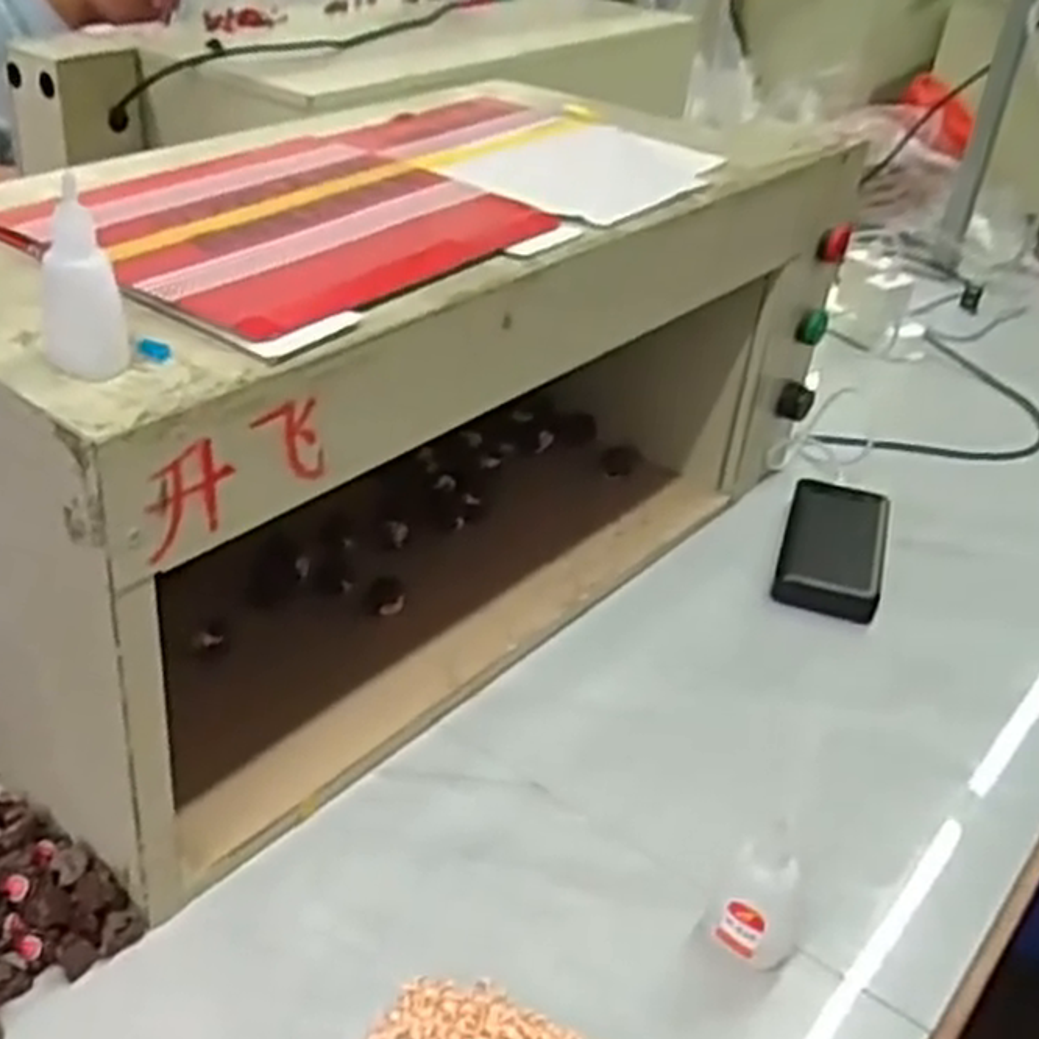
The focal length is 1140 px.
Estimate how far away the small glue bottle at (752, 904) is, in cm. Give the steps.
Endpoints: (784, 822), (731, 956)
Real span ≈ 7.0 cm
Span in the image = √((784 - 731)² + (956 - 822)²) = 144 px
Distance from the camera = focal length · real span / span in the image = 1140 · 7.0 / 144 = 55.4 cm
